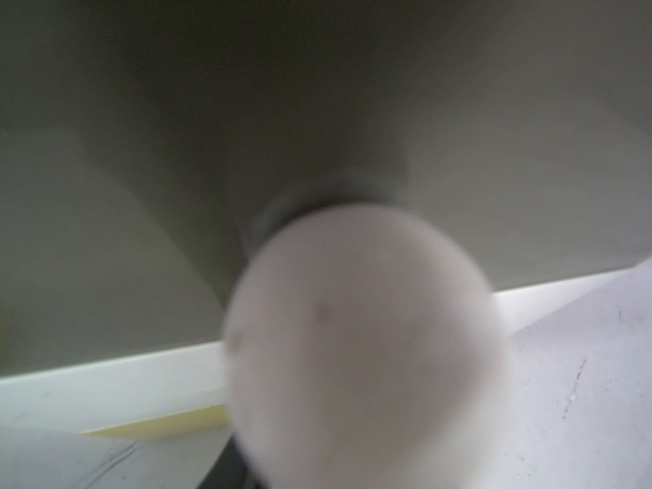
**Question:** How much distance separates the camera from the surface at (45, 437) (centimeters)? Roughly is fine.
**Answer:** 16

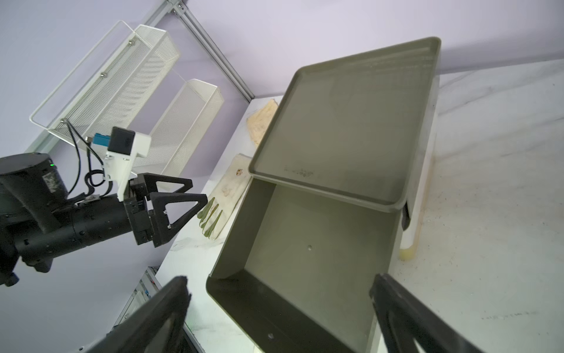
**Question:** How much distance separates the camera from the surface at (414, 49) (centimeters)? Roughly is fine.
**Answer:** 23

